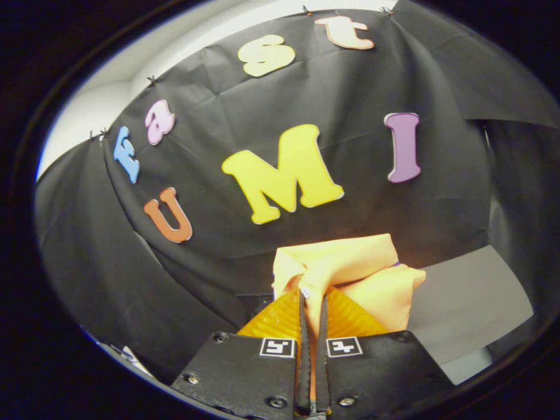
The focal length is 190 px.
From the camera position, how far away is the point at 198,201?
0.716 m

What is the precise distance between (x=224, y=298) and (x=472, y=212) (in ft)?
4.582

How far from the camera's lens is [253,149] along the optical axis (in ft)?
1.876

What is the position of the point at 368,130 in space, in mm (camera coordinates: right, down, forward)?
(257, -285, 480)

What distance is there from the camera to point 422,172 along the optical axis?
0.509 m

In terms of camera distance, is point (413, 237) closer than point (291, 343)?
No

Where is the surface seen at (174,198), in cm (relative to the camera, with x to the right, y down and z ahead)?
(-47.3, -6.1, 73.5)

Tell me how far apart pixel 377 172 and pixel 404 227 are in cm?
28.6

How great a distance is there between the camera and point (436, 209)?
539 mm

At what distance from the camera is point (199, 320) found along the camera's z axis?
3.072 ft

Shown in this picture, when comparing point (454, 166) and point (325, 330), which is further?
point (454, 166)

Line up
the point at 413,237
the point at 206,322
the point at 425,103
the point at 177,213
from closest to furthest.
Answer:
the point at 425,103 → the point at 413,237 → the point at 177,213 → the point at 206,322

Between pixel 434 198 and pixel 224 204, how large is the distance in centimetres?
80.7

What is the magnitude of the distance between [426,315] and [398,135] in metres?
0.661

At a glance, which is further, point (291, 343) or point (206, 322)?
point (206, 322)

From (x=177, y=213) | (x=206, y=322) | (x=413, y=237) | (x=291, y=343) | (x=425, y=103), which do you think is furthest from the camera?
(x=206, y=322)

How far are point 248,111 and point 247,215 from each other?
1.383 feet

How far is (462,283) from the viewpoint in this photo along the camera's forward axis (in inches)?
13.52

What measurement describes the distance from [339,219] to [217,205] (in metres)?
0.464

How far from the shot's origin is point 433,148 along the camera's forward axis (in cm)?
45.2

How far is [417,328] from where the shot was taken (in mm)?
312

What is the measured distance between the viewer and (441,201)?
1.696 feet

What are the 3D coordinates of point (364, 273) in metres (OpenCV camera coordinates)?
(0.071, 0.064, 0.142)
